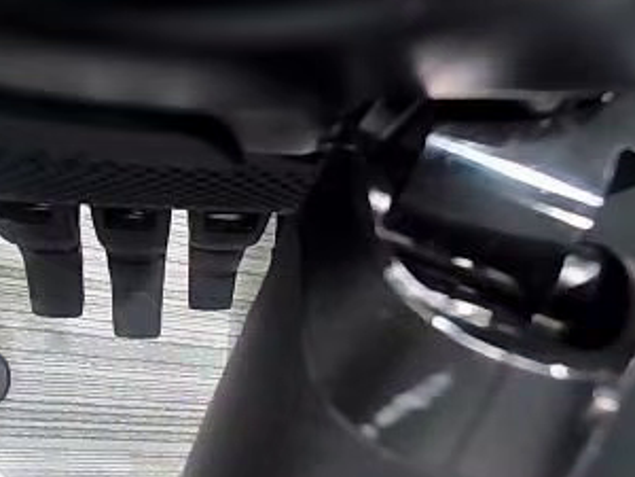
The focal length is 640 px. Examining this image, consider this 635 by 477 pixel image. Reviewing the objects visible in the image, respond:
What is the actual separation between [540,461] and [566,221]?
26 millimetres

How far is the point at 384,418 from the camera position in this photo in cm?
7.3

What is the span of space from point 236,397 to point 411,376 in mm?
27

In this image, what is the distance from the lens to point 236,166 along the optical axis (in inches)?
2.90

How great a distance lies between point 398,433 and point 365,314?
0.048ft

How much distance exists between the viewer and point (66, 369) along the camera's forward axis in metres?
0.564

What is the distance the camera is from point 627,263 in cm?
7.9

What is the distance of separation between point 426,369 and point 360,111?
2.8 cm

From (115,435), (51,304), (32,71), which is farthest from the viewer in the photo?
(115,435)

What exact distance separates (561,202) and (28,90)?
0.055 metres

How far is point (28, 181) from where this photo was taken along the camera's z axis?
0.251 ft

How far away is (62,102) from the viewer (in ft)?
0.199

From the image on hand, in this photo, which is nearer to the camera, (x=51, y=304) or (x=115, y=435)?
(x=51, y=304)

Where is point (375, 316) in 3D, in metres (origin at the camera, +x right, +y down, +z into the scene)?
(0.006, 0.009, 0.071)

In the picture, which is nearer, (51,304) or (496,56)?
(496,56)

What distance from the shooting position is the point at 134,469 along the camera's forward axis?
23.22 inches

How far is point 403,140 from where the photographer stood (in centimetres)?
7.0

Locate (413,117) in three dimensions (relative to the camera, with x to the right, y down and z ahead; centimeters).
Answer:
(0.9, -1.2, 6.8)

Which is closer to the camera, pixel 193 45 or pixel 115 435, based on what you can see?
pixel 193 45

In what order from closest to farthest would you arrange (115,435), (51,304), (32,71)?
(32,71)
(51,304)
(115,435)

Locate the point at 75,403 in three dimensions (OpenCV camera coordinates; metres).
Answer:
(-0.227, 0.154, 0.565)

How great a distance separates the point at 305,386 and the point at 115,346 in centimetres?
55.8

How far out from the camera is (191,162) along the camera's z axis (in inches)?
2.81
